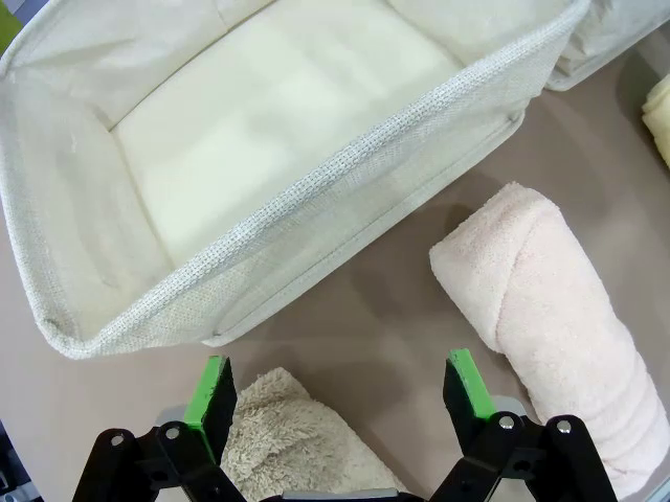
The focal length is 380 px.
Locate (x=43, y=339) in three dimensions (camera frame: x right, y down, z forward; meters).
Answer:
(-0.263, 0.075, 0.269)

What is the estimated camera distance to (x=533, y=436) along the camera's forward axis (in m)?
0.089

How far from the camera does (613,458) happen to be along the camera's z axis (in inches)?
5.99

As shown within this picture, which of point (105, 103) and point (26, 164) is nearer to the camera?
point (26, 164)

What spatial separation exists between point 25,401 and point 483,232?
415 mm

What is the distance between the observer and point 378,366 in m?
0.234

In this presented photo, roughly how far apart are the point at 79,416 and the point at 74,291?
0.640ft

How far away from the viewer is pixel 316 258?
0.221 m

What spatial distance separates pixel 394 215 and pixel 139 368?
0.706ft

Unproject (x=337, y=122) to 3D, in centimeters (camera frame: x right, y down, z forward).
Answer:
(0.2, -9.2, 25.0)

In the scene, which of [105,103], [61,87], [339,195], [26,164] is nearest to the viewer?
[339,195]

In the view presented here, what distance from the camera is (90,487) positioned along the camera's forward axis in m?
0.066

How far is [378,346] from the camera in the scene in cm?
23.5

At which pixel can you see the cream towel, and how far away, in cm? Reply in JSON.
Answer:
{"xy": [555, 334], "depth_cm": 16.6}

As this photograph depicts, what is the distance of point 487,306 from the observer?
0.182m

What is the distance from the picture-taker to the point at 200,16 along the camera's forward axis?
23.2cm

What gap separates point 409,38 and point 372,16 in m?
0.037
